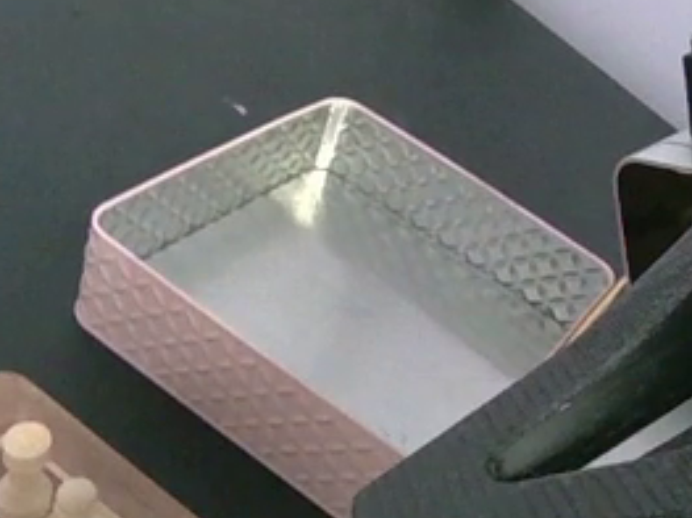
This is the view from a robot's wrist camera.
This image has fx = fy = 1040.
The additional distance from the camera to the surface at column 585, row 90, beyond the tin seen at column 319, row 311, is 25.7 cm.
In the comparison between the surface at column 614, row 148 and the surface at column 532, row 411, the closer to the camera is the surface at column 532, row 411.
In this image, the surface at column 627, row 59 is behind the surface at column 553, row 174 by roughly 18.1 cm.
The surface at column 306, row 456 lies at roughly 38.4 cm from the camera.
